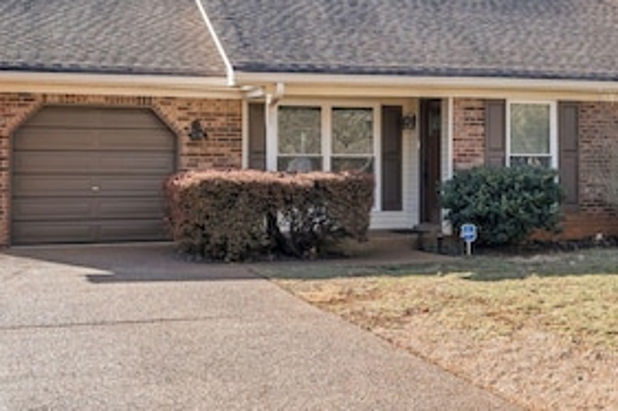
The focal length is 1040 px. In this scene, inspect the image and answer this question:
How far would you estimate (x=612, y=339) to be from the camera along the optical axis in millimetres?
7526

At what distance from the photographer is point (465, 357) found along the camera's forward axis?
7249 millimetres

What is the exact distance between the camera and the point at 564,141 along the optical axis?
15628mm

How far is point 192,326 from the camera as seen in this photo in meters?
8.68

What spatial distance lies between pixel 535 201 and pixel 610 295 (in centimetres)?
463

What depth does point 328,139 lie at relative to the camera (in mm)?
16707

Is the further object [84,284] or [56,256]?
[56,256]

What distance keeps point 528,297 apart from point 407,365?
300 centimetres

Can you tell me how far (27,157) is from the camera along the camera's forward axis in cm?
1530

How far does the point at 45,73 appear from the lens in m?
14.7

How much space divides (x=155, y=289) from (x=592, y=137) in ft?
26.0

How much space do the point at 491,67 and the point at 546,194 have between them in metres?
2.25

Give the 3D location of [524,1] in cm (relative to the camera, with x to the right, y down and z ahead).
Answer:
(399, -380, 1899)

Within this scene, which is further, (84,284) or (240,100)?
(240,100)

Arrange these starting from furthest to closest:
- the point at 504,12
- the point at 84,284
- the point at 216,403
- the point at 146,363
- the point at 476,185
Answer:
the point at 504,12, the point at 476,185, the point at 84,284, the point at 146,363, the point at 216,403

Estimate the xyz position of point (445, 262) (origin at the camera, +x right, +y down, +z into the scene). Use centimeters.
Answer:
(170, 72, 1297)

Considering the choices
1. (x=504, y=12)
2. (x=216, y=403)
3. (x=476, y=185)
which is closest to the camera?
(x=216, y=403)

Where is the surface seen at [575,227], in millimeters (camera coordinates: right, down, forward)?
(4093, 344, 15736)

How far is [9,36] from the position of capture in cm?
1575

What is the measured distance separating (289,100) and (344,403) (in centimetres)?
1046

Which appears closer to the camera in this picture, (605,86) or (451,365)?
(451,365)

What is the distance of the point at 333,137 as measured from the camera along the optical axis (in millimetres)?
16744

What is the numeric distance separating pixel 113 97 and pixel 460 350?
9.22 meters
